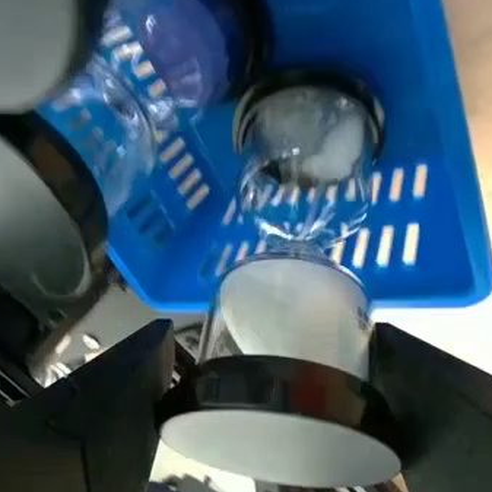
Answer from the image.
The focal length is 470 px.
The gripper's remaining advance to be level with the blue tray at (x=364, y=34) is 2.0 inches.
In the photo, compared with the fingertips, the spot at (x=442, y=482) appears lower.
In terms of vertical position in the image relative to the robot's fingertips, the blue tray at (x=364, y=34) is further up.
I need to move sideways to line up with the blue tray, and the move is 1.2 inches to the right.
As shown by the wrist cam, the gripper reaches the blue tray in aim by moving up.
